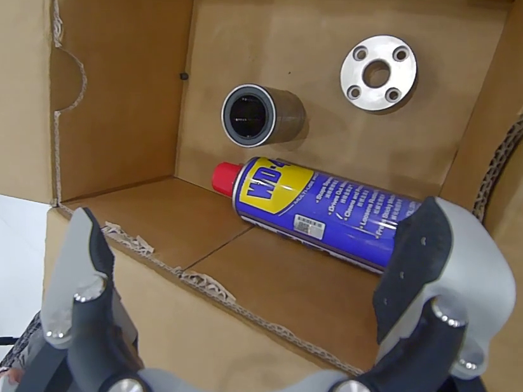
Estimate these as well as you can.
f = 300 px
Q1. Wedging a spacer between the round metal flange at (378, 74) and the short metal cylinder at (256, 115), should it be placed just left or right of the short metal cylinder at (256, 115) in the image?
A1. right

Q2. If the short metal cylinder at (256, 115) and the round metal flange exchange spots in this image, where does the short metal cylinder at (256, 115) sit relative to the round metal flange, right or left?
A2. right

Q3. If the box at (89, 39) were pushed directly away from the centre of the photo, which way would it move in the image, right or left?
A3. left

